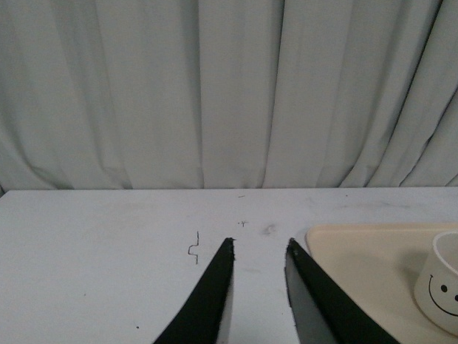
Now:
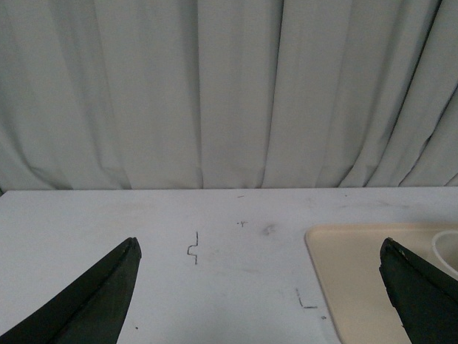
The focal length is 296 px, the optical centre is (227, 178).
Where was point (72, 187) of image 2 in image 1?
[73, 187]
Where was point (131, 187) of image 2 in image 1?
[132, 187]
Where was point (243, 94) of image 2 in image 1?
[244, 94]
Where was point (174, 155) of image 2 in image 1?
[175, 155]
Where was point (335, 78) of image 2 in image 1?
[336, 78]
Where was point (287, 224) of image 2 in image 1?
[288, 224]
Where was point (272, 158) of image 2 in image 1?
[272, 158]
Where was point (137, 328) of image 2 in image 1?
[137, 327]
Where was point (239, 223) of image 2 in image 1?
[240, 222]
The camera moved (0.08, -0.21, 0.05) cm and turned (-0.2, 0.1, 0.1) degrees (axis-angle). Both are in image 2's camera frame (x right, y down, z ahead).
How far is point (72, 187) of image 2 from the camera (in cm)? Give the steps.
Match in image 1: (73, 187)
Lens distortion: small
With the camera's turn undone = (73, 187) rotated by (0.2, -0.1, -0.1) degrees = (72, 186)
Shift in y = 186 - 187 = -1 px, too small to triangulate
Depth ≈ 59.2 cm
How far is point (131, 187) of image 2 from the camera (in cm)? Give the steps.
Match in image 1: (132, 187)
Lens distortion: small
With the camera's turn undone = (132, 187) rotated by (0.2, -0.1, -0.1) degrees = (131, 186)
Shift in y = 186 - 187 = -1 px, too small to triangulate
Depth ≈ 58.8 cm
